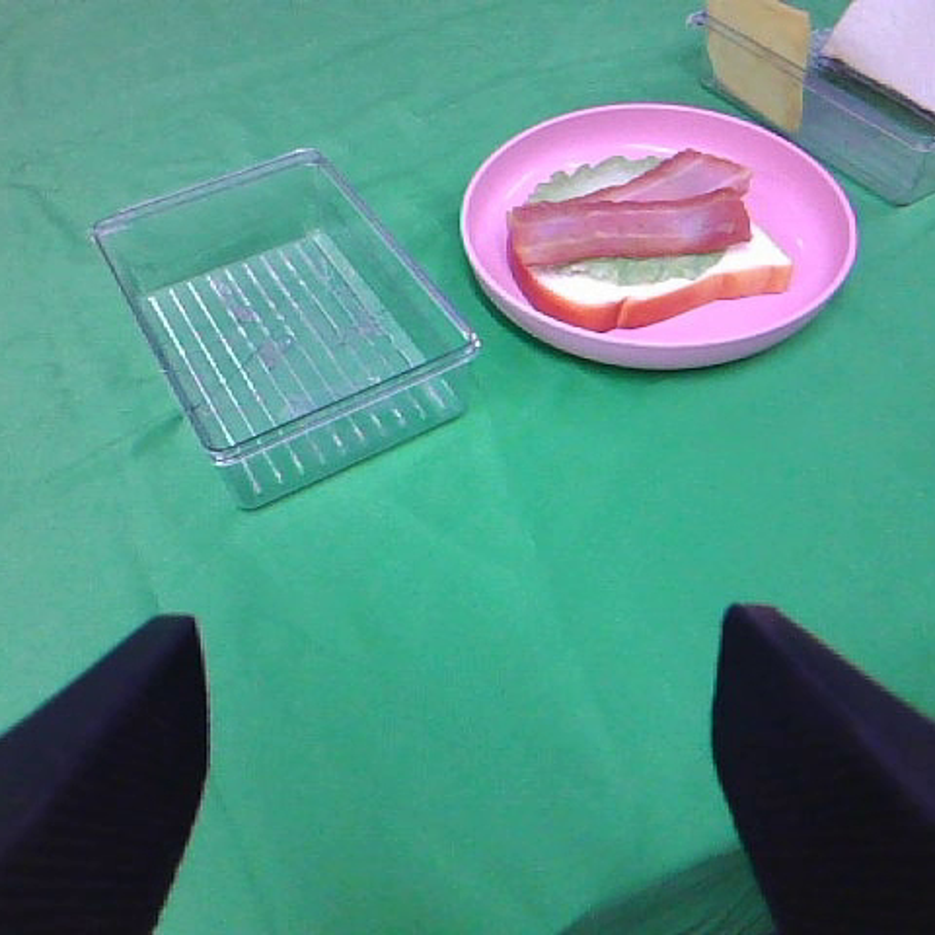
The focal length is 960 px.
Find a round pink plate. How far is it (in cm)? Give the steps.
Pixel: (795, 199)
Edge pixels: (462, 236), (856, 236)
Size in pixels = 856 - 462 = 394 px
Physical size ≈ 20.8 cm
Distance from the camera = focal length * physical size / size in pixels = 960 * 20.8 / 394 = 50.7 cm
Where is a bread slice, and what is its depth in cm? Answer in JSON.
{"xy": [930, 49], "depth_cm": 61.0}
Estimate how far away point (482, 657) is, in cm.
39.0
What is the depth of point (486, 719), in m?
0.37
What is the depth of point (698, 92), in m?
0.66
